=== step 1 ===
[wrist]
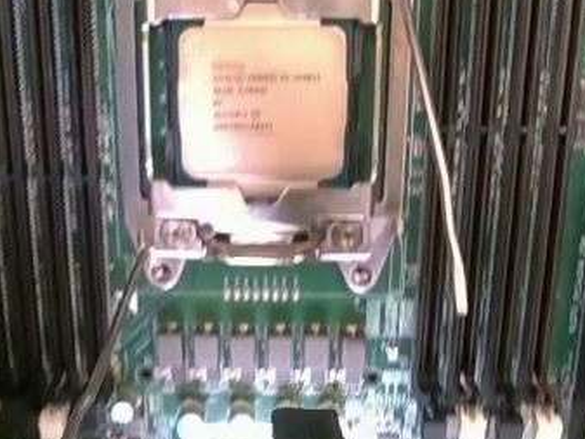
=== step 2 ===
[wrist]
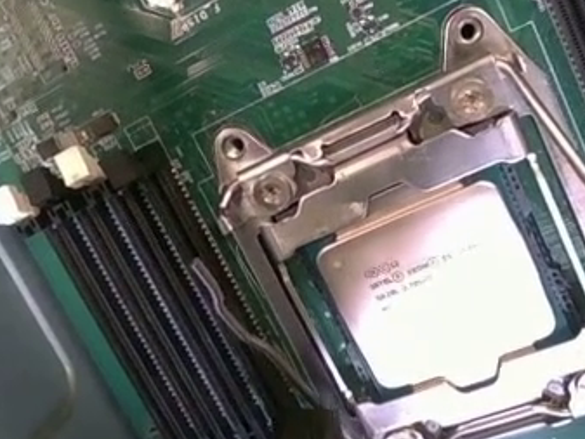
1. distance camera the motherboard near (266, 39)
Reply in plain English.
The motherboard near (266, 39) is at a depth of 150 millimetres.
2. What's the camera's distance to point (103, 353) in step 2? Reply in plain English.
Point (103, 353) in step 2 appears at a camera distance of 177 millimetres.
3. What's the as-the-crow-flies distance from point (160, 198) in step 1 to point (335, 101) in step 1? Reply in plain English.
The distance from point (160, 198) in step 1 to point (335, 101) in step 1 is 52 millimetres.
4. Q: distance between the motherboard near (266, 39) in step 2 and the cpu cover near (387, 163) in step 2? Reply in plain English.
The direct distance between the motherboard near (266, 39) in step 2 and the cpu cover near (387, 163) in step 2 works out to 38 millimetres.
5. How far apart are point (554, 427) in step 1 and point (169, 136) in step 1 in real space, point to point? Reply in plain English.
The estimated distance from point (169, 136) in step 1 to point (554, 427) in step 1 is 129 millimetres.
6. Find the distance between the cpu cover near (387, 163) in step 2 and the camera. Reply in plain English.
The range from the camera to the cpu cover near (387, 163) in step 2 is 146 millimetres.
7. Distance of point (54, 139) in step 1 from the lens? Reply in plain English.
Relative to the camera, point (54, 139) in step 1 sits at a depth of 179 millimetres.
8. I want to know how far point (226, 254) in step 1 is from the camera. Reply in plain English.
The camera's distance to point (226, 254) in step 1 comes out to 185 millimetres.
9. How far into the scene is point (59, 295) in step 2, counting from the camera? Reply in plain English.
The picture puts point (59, 295) in step 2 at a depth of 174 millimetres.
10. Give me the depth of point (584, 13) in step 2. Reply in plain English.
The z-distance from the camera to point (584, 13) in step 2 is 136 millimetres.
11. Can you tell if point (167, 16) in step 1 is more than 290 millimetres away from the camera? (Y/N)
N
